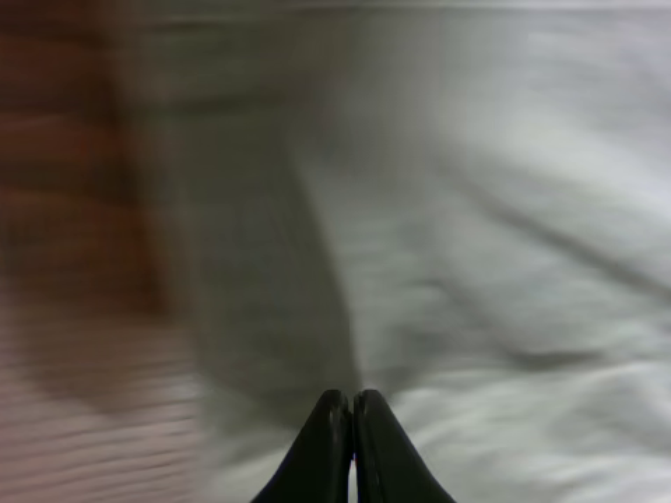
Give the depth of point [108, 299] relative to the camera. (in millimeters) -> 97
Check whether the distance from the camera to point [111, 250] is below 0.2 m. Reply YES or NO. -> YES
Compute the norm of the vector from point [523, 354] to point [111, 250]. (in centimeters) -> 11.1
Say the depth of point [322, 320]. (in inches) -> 4.3
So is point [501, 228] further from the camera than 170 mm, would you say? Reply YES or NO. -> NO
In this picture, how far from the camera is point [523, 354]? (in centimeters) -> 13.0
